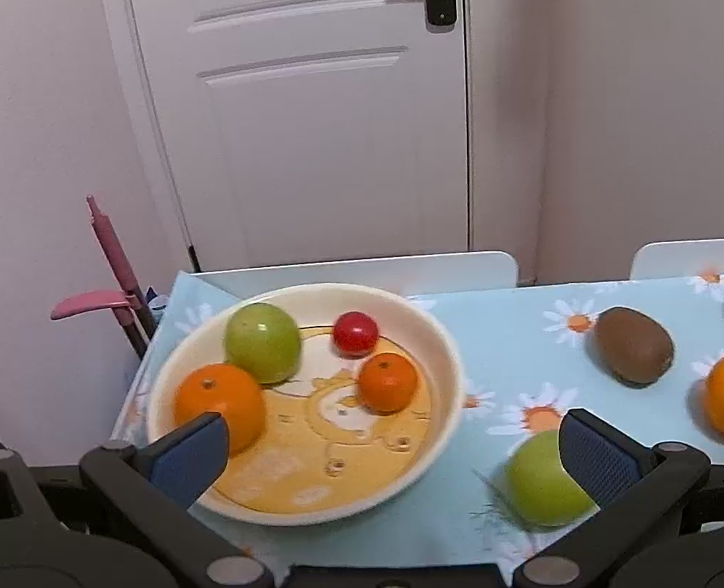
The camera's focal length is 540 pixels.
Point to the cream bowl.
(442,360)
Assess if the surface at (480,191) is at a larger distance from the camera than the surface at (582,186).
yes
Give a pixel on a kiwi, and its distance along the optical axis in centimetres.
(633,344), 32.2 cm
What depth does the camera see the surface at (200,50) at?
111.0 cm
Find the depth of the table at (651,423).
30.3 cm
Tell me: the surface at (423,533) or the green apple at (263,341), which is nearer the camera?
the surface at (423,533)
